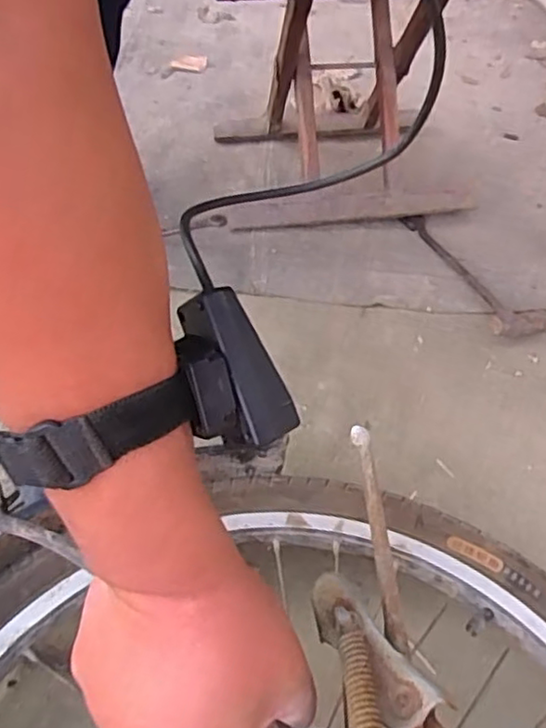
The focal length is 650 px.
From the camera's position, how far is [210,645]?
0.27 meters

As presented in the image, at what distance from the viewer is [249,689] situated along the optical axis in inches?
10.67

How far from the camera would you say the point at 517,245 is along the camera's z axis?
0.81 meters

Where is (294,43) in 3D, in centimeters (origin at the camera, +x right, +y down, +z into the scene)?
(2.5, -36.1, 71.5)

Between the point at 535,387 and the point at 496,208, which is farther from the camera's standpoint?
the point at 496,208

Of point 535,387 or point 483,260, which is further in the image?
point 483,260

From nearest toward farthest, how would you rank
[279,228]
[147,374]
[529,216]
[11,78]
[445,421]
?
1. [11,78]
2. [147,374]
3. [445,421]
4. [279,228]
5. [529,216]

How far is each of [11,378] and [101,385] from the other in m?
0.03

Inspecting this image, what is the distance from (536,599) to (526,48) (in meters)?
1.14

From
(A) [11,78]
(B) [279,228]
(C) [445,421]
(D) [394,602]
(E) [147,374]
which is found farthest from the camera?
(B) [279,228]

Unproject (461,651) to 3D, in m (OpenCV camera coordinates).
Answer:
(0.139, 0.210, 0.475)

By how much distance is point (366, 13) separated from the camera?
4.154 feet

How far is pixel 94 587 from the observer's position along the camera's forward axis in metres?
0.31

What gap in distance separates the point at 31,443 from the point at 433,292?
585 mm

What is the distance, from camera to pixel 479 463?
1.898 ft

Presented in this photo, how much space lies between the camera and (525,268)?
30.12 inches

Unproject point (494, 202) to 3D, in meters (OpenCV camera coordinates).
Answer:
(0.310, -0.226, 0.887)

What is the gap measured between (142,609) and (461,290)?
0.57 m

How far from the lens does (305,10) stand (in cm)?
66.3

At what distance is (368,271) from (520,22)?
0.92 meters

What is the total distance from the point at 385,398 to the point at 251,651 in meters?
0.37

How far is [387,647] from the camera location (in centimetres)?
32.1

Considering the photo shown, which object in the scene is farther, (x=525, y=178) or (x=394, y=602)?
(x=525, y=178)
